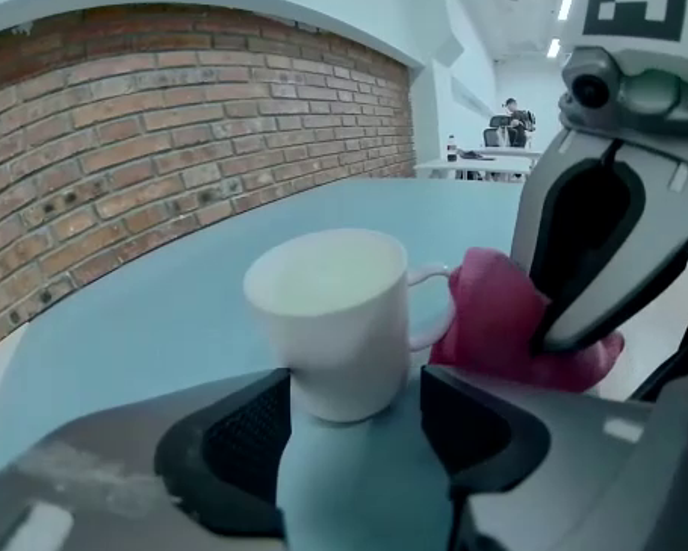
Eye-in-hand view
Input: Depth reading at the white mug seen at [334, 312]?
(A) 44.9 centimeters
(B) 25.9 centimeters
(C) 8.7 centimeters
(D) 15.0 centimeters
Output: (C)
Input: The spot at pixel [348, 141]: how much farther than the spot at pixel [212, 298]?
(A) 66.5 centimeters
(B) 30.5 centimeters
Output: (A)
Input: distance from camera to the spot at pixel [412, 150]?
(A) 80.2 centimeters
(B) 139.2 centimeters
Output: (B)
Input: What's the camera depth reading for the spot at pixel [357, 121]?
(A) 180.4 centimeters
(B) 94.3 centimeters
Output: (B)
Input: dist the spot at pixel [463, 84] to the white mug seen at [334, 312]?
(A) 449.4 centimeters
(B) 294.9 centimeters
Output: (B)
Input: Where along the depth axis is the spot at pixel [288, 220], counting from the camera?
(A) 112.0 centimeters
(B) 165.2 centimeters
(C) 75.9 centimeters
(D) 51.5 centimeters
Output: (D)
